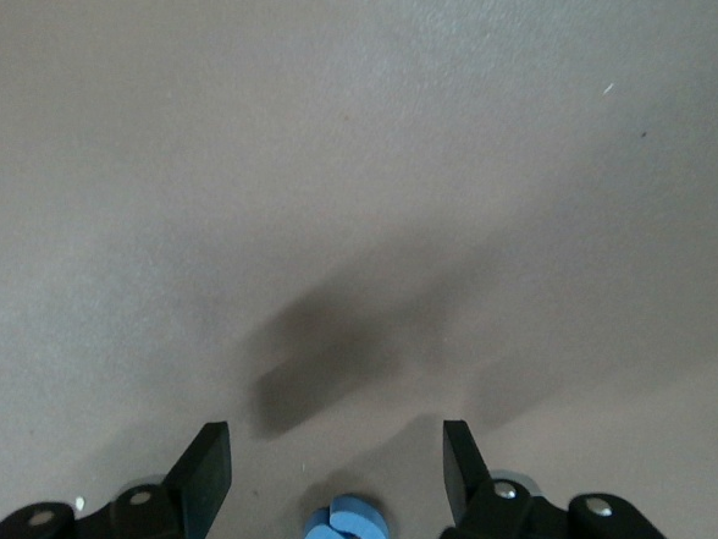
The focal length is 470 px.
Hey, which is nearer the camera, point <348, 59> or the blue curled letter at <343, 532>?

Point <348, 59>

